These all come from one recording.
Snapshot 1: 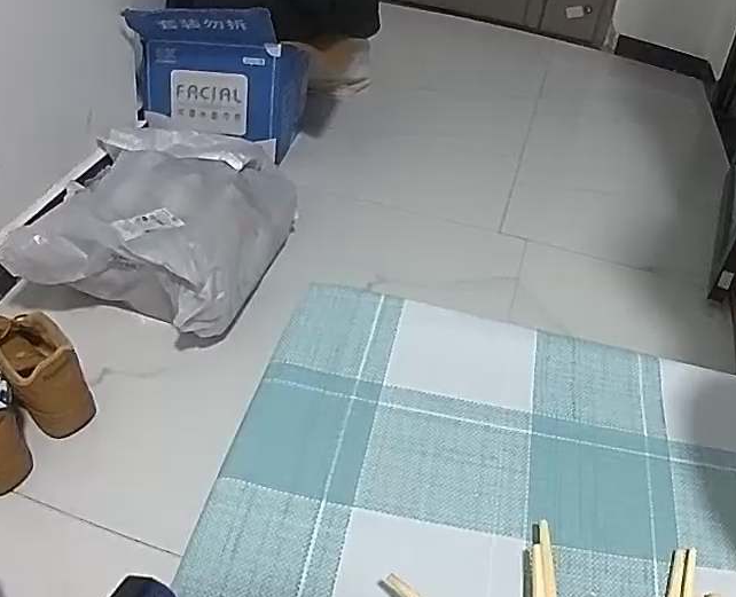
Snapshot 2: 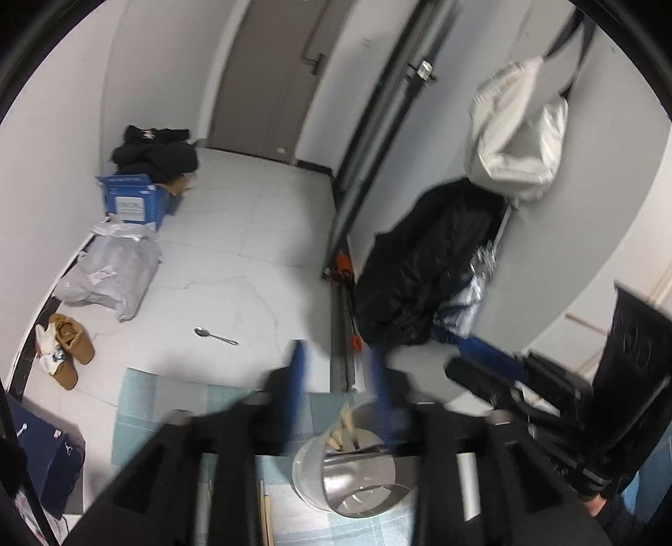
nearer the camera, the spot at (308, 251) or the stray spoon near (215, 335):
The stray spoon near (215, 335)
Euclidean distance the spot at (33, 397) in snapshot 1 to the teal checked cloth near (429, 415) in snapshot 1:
62.2 cm
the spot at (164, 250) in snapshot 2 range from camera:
96.5 cm
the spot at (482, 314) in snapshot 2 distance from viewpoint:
47.5 cm
